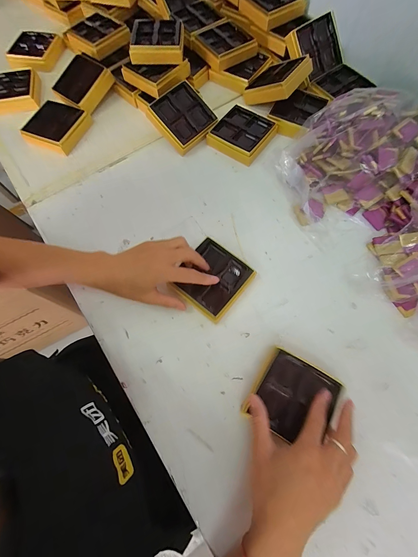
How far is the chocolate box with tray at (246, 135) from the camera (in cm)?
48.7
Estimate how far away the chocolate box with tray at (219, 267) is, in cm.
38.3
